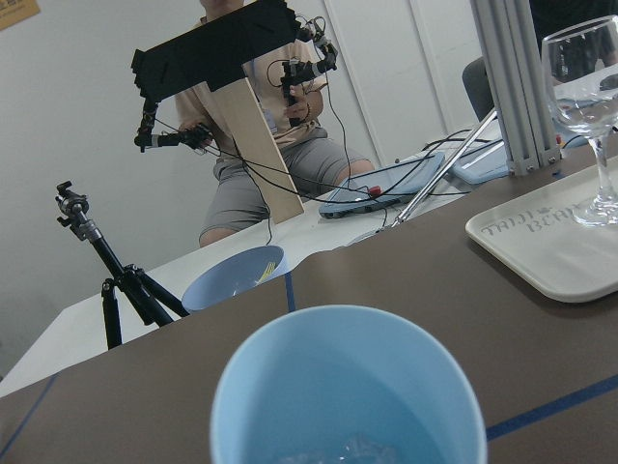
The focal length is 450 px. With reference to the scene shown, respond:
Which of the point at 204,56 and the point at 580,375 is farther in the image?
the point at 204,56

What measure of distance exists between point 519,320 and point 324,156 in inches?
45.71

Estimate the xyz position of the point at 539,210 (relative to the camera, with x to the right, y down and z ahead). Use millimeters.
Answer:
(278, -30, 544)

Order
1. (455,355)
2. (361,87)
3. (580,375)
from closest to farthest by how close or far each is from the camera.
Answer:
(580,375)
(455,355)
(361,87)

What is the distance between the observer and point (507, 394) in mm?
331

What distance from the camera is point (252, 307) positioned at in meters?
0.626

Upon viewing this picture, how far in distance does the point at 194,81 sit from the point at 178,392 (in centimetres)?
86.7

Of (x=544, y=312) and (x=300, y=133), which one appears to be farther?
(x=300, y=133)

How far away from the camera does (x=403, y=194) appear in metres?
1.011

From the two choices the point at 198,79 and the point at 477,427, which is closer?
the point at 477,427

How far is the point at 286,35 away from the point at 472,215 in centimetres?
76.3

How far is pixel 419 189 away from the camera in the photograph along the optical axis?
100.0 cm

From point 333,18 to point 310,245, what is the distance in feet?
5.767

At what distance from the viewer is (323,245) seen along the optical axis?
1.001 meters

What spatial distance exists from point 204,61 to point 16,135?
1731mm

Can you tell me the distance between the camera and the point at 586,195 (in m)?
0.528

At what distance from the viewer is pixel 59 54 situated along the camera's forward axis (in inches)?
88.09

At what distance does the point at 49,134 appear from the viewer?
234.3 centimetres

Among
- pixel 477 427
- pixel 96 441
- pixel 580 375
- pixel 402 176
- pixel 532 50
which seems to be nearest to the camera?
pixel 477 427

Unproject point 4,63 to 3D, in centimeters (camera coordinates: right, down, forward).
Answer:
(-151.4, -84.9, 221.2)

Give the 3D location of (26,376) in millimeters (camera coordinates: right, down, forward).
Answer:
(-649, 326, 1026)

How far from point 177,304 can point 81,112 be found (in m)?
1.935

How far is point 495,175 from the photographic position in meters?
0.897
